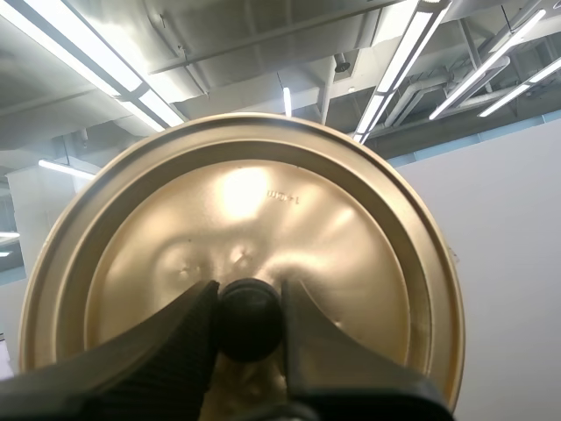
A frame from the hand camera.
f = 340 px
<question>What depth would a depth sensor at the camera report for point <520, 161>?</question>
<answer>around 0.53 meters</answer>
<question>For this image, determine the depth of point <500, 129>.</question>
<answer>around 5.26 meters</answer>
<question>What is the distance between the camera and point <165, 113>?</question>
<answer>around 2.44 meters</answer>
